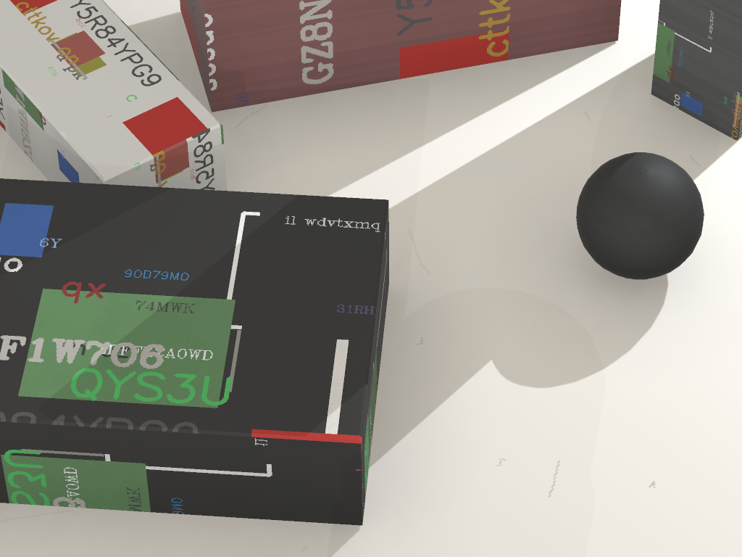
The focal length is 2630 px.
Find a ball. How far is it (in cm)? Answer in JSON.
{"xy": [640, 215], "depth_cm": 86.5}
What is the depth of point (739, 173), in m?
0.93
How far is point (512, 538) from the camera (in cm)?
82.1
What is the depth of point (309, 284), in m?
0.84
